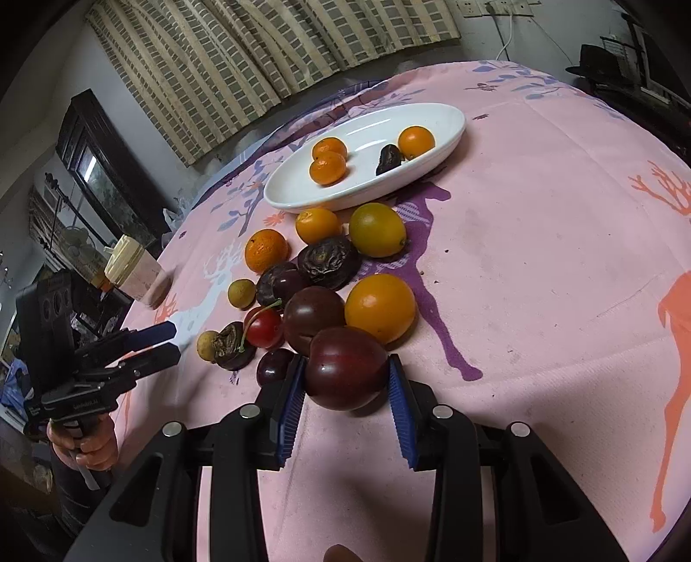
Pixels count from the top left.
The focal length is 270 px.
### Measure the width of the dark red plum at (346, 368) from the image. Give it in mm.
Around 35 millimeters, I'd say.

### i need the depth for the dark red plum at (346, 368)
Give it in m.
Estimated at 0.106 meters.

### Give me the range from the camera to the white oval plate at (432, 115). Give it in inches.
Approximately 11.2 inches.

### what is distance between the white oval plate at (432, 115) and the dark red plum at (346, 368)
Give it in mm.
About 342 millimeters apart.

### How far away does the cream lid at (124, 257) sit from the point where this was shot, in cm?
The camera is 30.1 centimeters from the cream lid at (124, 257).

